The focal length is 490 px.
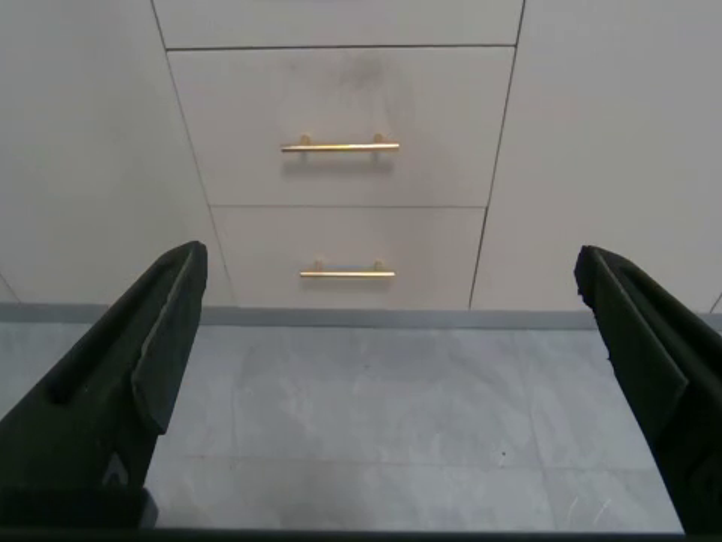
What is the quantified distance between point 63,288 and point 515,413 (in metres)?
0.819

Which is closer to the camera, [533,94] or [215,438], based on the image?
[533,94]

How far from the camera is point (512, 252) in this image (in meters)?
0.786

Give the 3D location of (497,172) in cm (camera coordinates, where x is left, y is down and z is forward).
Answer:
(-18.6, -13.6, 67.3)

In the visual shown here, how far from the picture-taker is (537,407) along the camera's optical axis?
81.0 centimetres

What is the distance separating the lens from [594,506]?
0.715 meters

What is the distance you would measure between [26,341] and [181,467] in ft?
1.458

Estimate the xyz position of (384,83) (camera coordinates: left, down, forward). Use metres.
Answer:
(-0.027, -0.223, 0.580)

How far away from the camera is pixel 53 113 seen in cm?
61.5

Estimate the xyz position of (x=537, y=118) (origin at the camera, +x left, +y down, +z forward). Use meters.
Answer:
(-0.221, -0.191, 0.612)

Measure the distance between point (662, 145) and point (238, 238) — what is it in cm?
61.3

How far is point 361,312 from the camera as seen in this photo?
90.8cm

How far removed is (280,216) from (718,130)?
0.595m

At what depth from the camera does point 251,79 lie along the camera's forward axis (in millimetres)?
577

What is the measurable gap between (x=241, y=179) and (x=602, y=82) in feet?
1.558

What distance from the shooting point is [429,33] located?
1.766ft

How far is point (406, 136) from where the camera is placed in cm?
63.2

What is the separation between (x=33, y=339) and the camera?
939mm

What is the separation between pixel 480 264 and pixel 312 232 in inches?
11.03

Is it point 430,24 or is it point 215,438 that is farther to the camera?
point 215,438

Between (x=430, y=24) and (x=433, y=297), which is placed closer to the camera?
(x=430, y=24)
